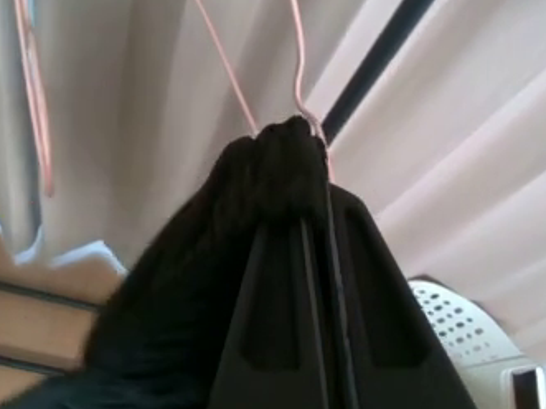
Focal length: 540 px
Query: Say which is nearer to the lens: point (112,75) or point (320,61).
Result: point (320,61)
Query: Say which is nearer to the lens: point (42,192) or point (37,358).
Result: point (42,192)
Query: Say which is nearer to the lens: point (104,248) or point (18,230).
Result: point (18,230)
Query: Compute the depth of point (517,60) in camera coordinates. Use cm.
Result: 65.5 centimeters
Query: Please estimate how far point (320,61) lies from point (42,192). Use cm.
Result: 61.7 centimeters
